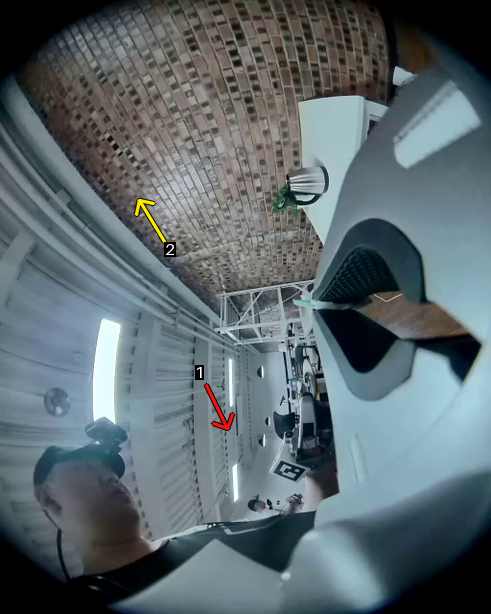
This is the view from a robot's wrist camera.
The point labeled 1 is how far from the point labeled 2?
5.78 m
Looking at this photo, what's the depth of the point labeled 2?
0.90 m
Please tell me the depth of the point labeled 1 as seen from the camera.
3.92 m
